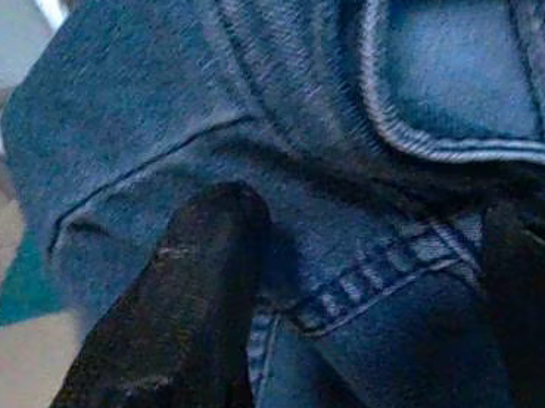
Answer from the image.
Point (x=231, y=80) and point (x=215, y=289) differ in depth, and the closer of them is point (x=215, y=289).
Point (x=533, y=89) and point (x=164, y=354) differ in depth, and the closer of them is point (x=164, y=354).
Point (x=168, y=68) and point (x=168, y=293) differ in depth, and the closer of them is point (x=168, y=293).
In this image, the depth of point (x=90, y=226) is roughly 128 mm.
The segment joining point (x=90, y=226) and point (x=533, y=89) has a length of 91 mm.
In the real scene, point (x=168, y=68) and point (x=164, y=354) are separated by 57 mm, point to point.
